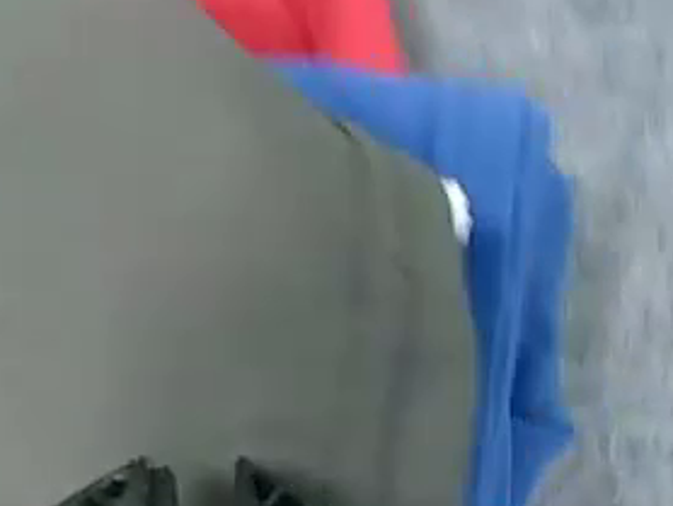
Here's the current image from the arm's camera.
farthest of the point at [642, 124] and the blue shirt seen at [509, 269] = the point at [642, 124]
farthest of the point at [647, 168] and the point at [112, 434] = the point at [647, 168]
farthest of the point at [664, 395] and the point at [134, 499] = the point at [664, 395]
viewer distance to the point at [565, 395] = 9.6 inches
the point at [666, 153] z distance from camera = 9.8 inches
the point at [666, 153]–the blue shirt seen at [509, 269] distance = 2.8 inches
